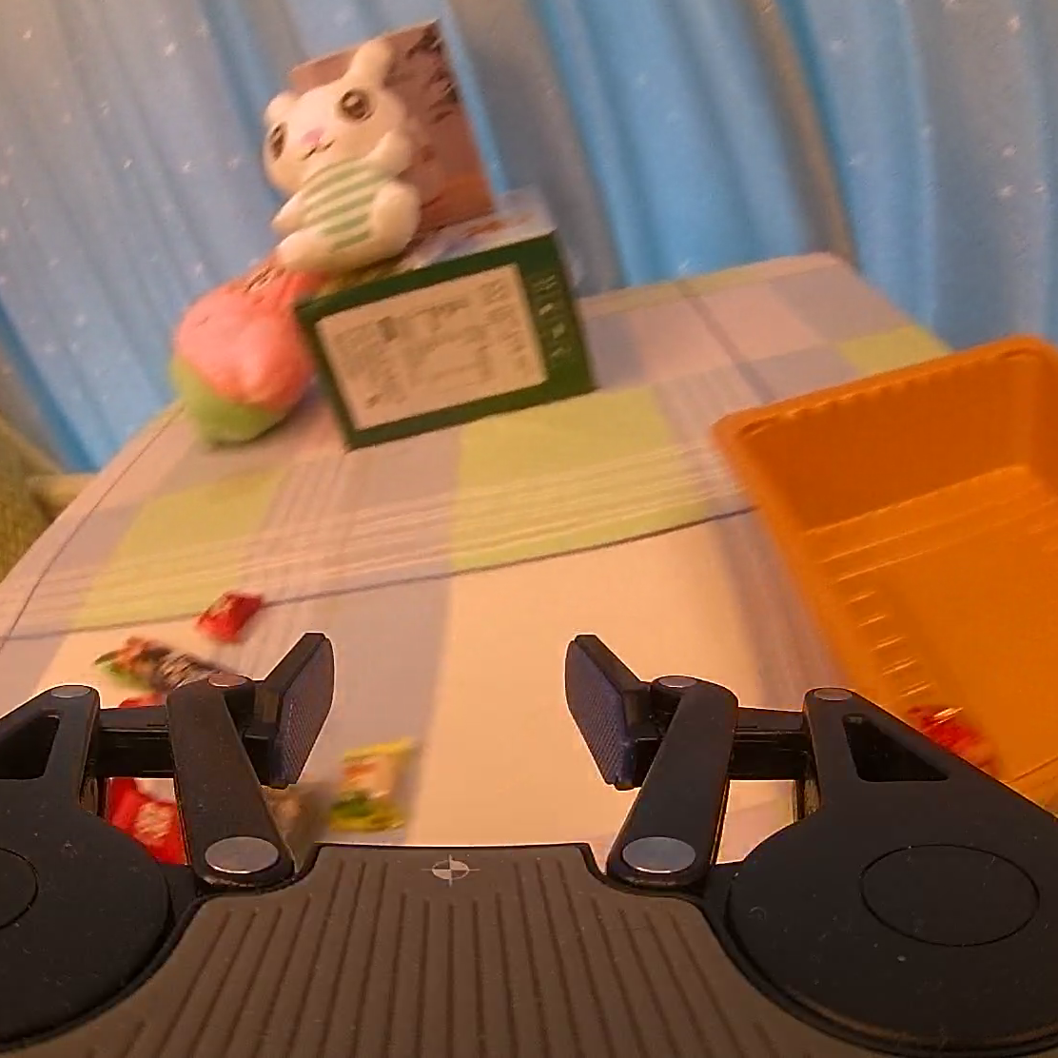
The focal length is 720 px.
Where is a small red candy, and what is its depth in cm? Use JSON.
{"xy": [231, 613], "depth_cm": 41.4}
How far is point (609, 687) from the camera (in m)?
0.10
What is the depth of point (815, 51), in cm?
57.5
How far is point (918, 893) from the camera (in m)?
0.04
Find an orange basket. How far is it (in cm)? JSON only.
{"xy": [992, 536], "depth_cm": 28.3}
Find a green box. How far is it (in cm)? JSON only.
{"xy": [469, 329], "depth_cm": 51.6}
